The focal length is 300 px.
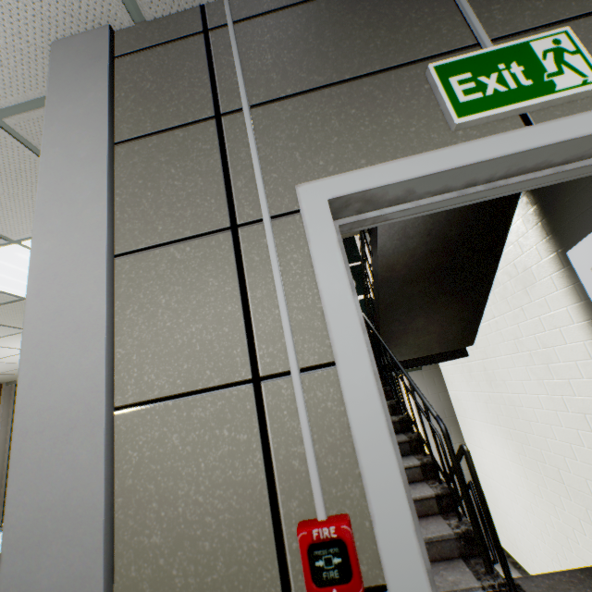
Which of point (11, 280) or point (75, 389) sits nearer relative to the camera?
point (75, 389)

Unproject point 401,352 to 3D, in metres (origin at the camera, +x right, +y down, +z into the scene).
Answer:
(1.69, 0.91, 4.73)

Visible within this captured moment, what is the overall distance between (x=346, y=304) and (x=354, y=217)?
14.8 inches

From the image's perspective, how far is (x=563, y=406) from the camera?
3.14 m

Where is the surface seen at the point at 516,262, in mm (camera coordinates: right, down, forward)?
(2501, -383, 3355)

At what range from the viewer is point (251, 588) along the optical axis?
0.70 metres

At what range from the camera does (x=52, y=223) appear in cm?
106

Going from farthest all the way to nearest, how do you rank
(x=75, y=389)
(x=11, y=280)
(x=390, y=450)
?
(x=11, y=280), (x=75, y=389), (x=390, y=450)

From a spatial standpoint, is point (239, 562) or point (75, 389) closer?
point (239, 562)

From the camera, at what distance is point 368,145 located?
3.32 feet

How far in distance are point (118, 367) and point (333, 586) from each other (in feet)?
2.58

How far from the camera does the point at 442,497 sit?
260cm

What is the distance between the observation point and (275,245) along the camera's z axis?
932mm

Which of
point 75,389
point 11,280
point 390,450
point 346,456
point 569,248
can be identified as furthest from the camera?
point 11,280

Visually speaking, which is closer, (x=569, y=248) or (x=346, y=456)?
(x=346, y=456)

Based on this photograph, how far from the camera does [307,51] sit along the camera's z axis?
118 cm

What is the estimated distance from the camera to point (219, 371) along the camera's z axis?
85 cm

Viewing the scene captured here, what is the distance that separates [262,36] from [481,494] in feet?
10.0

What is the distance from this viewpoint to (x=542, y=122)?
3.11 ft

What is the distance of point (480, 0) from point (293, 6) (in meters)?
0.74

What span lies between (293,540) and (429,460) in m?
2.78

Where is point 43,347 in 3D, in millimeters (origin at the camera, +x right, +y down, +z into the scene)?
(-783, 159, 919)

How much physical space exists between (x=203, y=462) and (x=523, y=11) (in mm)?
1870
